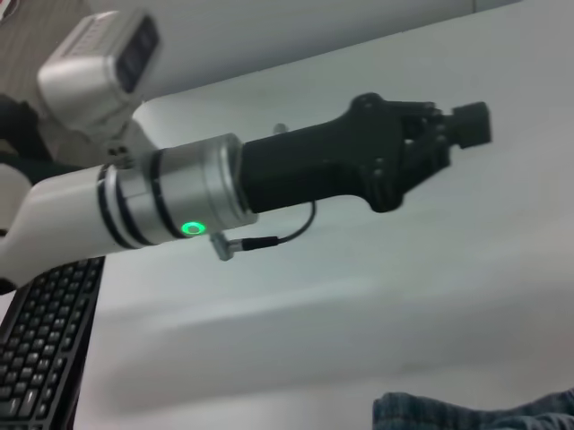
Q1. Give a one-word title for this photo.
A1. Robotics

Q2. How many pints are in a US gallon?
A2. Eight pints

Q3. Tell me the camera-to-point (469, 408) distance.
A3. 30.0 centimetres

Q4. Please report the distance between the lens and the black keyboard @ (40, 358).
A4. 41.3 centimetres

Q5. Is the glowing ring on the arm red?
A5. No, it's green

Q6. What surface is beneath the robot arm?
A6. A white tabletop

